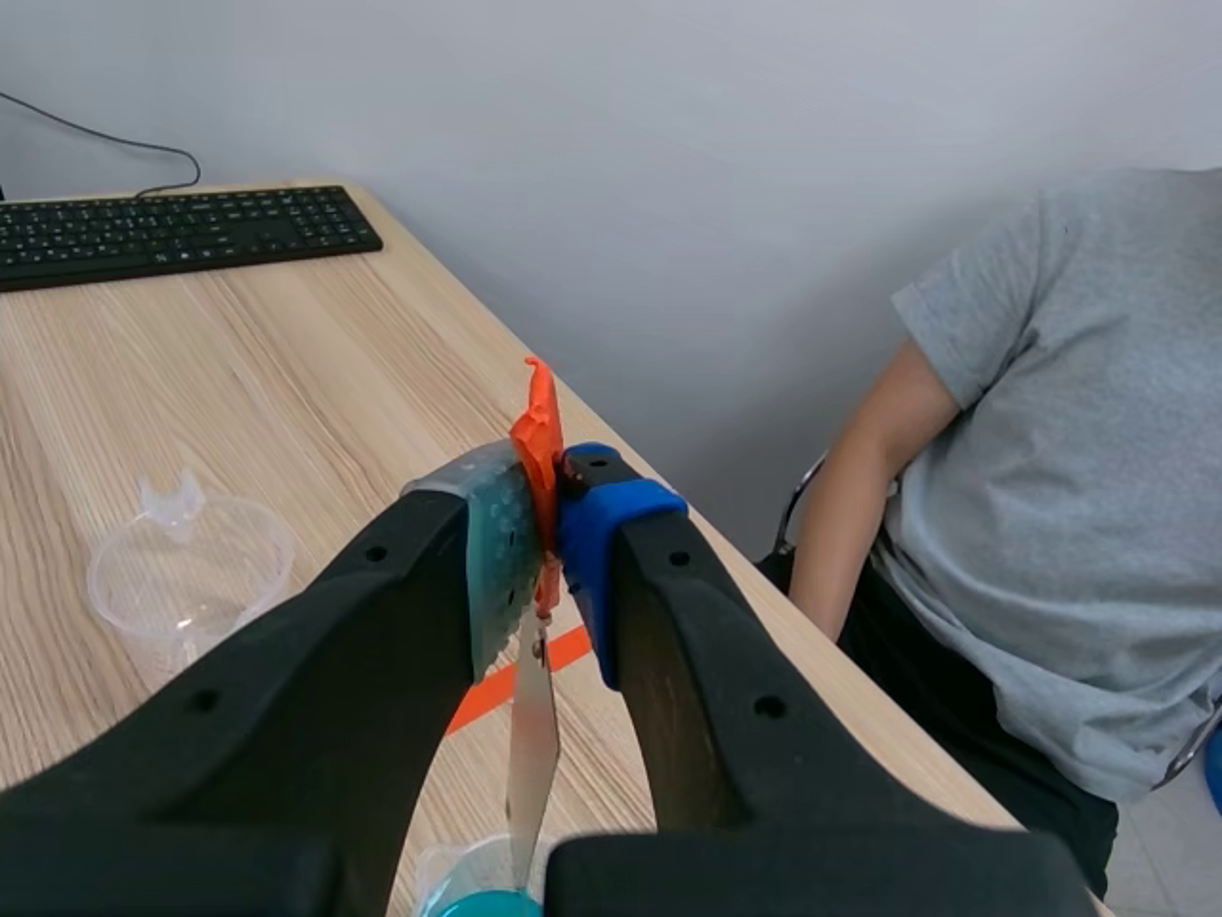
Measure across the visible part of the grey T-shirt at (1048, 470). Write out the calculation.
True span ≈ 53.0 cm
Edges: (1048, 193), (1048, 753)
Span in pixels = 753 - 193 = 560 px
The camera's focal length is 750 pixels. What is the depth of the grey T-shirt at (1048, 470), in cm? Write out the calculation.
Distance from the camera = focal length * true span / span in pixels = 750 * 53.0 / 560 = 71.0 cm
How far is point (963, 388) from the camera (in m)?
0.759
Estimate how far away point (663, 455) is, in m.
1.148
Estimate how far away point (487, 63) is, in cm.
80.0
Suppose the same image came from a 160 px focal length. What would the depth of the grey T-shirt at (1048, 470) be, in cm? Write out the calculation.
Distance from the camera = focal length * true span / span in pixels = 160 * 53.0 / 560 = 15.1 cm
